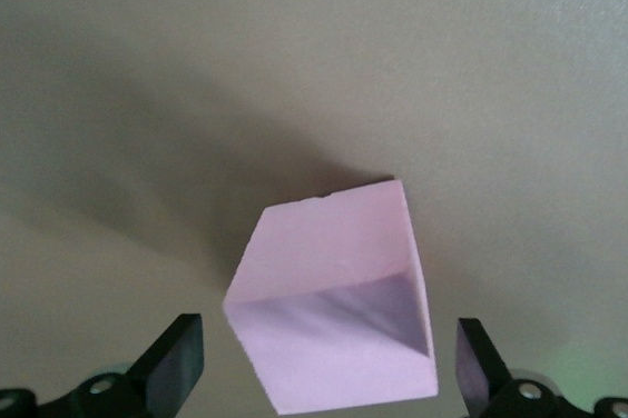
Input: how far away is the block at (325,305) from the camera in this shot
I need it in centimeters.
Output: approx. 13.5 centimeters
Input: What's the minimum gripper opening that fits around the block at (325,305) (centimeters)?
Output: approx. 6.4 centimeters
